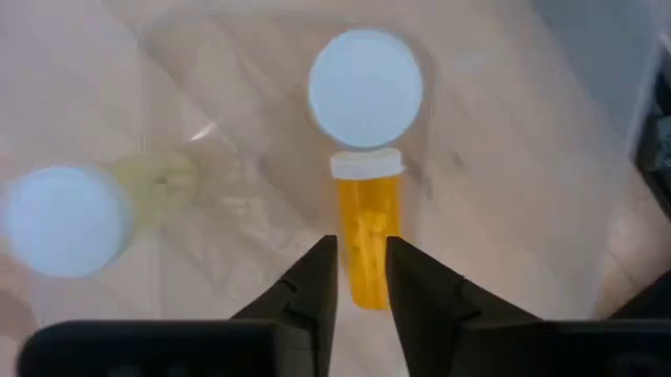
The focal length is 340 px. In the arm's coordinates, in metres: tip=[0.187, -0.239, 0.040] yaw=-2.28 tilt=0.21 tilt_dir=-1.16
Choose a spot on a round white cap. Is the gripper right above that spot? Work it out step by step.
Round white cap: pixel (379, 163)
Spot straight below the gripper: (357, 233)
Gap right in the picture ≈ 0.005 m
Gap up in the picture ≈ 0.027 m
Picture right, in the arm's axes = (cos(yaw), sin(yaw)) = (cos(-2.28), sin(-2.28)) = (-0.651, -0.759)
Picture up, in the arm's axes = (-sin(yaw), cos(yaw)) = (0.759, -0.651)
Move = gap right × picture right + gap up × picture up = 0.005 × (-0.651, -0.759) + 0.027 × (0.759, -0.651) = (0.017, -0.021) m
New position = tip + move = (0.187, -0.239) + (0.017, -0.021) = (0.204, -0.260) m
Length of the move = √(0.017² + (-0.021)²) = 0.027 m
Lined up (within 0.02 m)? 0.027 ≥ 0.02, so no
